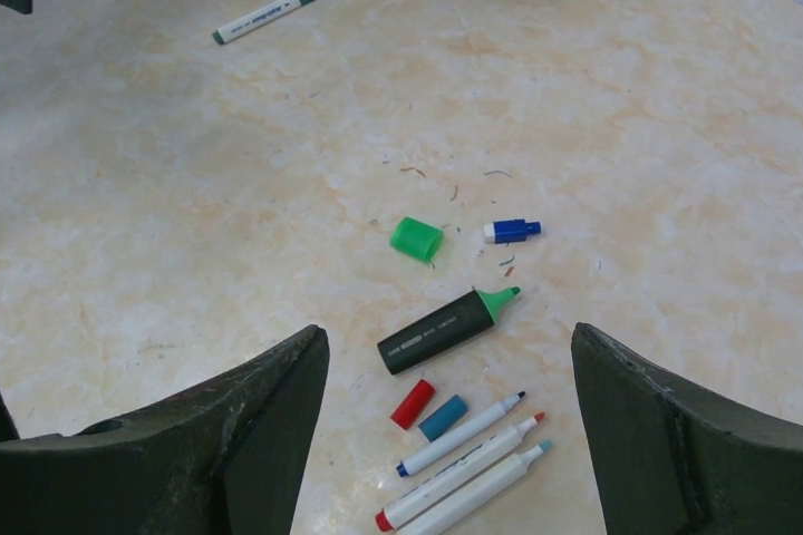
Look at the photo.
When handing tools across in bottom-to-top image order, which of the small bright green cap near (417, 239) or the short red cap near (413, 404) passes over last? the small bright green cap
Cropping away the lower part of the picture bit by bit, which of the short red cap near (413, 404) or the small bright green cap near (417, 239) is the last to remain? the small bright green cap
